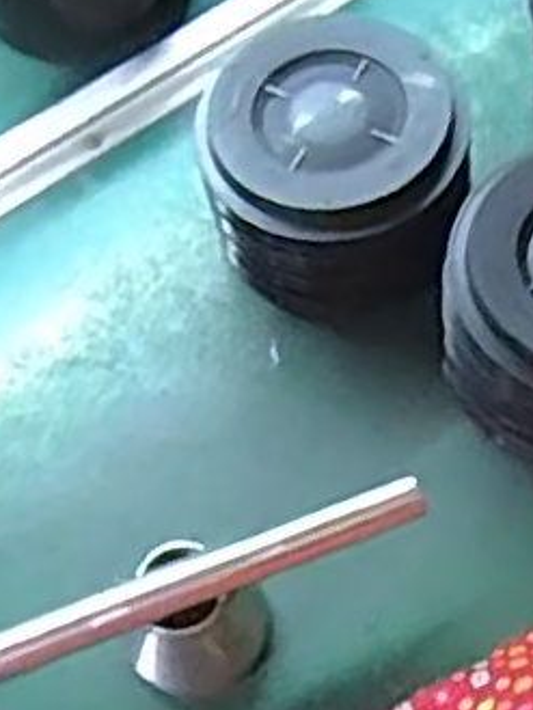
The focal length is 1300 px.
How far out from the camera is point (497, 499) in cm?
58.3

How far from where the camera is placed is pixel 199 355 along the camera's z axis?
2.044 ft

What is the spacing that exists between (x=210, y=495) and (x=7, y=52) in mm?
283

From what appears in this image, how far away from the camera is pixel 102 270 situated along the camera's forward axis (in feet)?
2.11

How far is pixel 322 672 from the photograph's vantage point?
1.811ft

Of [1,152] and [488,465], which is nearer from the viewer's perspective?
[488,465]

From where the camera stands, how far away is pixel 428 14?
0.70 metres

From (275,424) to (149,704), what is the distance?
0.445ft

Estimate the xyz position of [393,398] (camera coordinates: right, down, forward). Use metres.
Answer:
(0.059, 0.020, 0.610)

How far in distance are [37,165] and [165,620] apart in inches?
10.75

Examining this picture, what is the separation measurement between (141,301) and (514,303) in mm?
195

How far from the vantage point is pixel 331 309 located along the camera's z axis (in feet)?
2.05

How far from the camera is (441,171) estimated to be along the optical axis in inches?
22.04

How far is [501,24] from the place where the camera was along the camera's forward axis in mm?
690

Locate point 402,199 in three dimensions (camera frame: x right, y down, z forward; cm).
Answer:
(5.9, -6.8, 56.0)

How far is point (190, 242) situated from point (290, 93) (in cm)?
9.9

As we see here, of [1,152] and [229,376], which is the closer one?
[229,376]

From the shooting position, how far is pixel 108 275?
642 millimetres

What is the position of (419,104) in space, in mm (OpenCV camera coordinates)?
(68, -112, 572)

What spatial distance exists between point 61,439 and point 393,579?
0.17 meters

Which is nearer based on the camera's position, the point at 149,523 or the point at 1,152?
the point at 149,523
